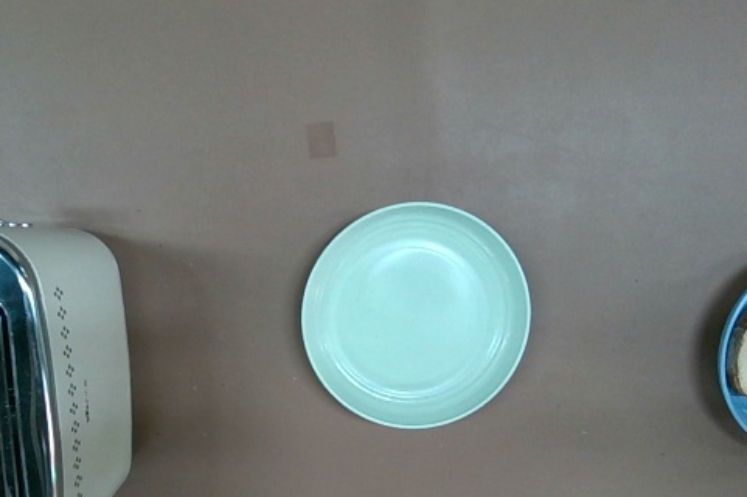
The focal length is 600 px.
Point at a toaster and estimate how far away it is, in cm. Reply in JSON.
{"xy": [10, 309], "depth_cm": 36.5}
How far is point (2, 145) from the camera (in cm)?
52.6
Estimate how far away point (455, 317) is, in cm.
53.8
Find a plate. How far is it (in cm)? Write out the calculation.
Location: (416, 295)
Endpoints: (302, 315), (530, 315)
Span in the image = 530 - 302 = 228 px
Actual span: about 20.0 cm
Distance from the camera = focal length * actual span / span in the image = 600 * 20.0 / 228 = 52.6 cm
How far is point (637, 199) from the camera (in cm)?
53.0
